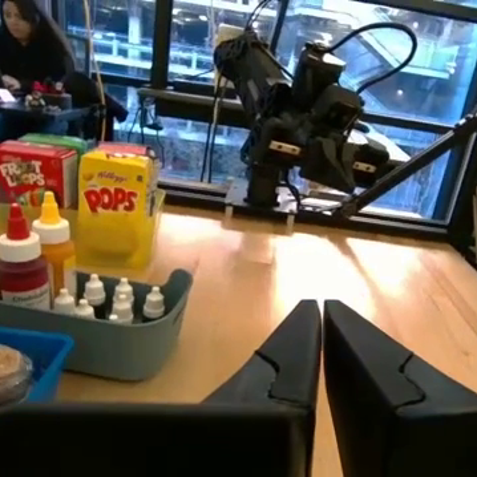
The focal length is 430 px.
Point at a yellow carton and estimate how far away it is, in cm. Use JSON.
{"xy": [117, 199], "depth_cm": 48.7}
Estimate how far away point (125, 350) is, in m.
0.320
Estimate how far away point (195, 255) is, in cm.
57.0
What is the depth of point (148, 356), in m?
0.332
